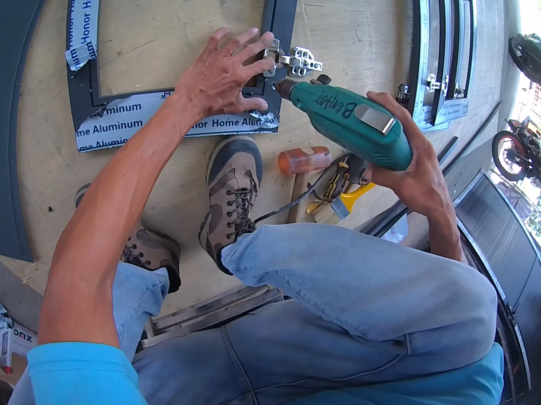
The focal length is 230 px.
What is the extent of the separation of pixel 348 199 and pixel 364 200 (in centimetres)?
12.5

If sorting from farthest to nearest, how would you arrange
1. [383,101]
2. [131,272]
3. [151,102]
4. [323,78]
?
[131,272] → [151,102] → [323,78] → [383,101]

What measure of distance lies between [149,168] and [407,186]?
0.253m

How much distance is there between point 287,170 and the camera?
417 millimetres

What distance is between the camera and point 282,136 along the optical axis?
42.6 cm

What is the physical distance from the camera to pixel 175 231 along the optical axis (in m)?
0.446

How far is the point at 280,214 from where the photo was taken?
0.548m

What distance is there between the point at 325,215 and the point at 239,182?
0.295m

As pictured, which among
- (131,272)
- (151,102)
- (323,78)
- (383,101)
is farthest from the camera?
(131,272)

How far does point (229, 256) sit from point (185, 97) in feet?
0.791

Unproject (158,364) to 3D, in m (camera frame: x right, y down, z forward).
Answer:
(-0.151, 0.230, 0.241)

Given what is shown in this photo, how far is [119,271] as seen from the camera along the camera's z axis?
29.0 centimetres

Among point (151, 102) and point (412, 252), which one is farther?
point (151, 102)

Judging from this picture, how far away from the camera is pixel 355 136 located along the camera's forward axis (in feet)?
0.668

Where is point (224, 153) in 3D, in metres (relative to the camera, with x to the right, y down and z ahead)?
(-0.072, -0.077, 0.356)

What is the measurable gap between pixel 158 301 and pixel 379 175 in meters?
0.368

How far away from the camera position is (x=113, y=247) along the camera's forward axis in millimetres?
149

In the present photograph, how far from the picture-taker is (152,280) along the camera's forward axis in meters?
0.321

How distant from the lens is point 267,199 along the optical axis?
497 millimetres

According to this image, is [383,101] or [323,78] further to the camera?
[323,78]

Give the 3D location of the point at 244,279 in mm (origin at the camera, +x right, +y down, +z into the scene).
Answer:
(-41, 126, 366)

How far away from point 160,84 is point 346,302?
1.189 feet
